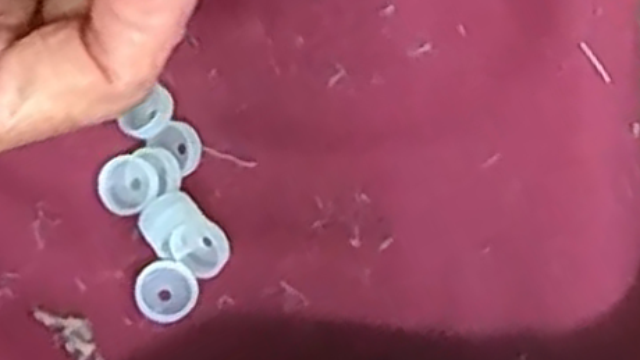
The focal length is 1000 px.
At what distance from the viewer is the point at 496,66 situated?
0.782 ft

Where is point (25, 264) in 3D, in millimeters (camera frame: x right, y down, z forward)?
(-78, 23, 272)

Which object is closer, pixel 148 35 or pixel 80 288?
pixel 148 35

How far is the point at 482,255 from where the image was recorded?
0.782 feet

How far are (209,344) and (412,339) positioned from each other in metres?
0.062

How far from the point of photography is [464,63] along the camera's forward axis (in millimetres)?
240

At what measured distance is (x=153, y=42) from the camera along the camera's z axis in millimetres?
193

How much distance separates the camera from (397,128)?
0.244 m

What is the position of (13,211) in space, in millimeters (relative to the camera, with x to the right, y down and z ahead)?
(-83, 9, 275)

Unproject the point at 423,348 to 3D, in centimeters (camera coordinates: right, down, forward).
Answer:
(2.6, 4.2, 24.7)

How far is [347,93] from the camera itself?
24.8cm

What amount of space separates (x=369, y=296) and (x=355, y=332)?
13mm

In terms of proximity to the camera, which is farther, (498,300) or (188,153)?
(188,153)

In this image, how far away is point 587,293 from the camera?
0.236m

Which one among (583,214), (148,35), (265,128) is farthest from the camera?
(265,128)

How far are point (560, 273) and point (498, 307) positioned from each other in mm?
17

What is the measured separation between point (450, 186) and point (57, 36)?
9.8 centimetres

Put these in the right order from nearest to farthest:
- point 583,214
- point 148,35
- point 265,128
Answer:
point 148,35 → point 583,214 → point 265,128

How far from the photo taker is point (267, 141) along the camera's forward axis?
0.877 ft

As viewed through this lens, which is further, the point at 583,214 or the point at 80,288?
the point at 80,288

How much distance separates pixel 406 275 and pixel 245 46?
7.4 cm

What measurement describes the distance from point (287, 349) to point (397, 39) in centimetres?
9.2

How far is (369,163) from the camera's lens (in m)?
0.247
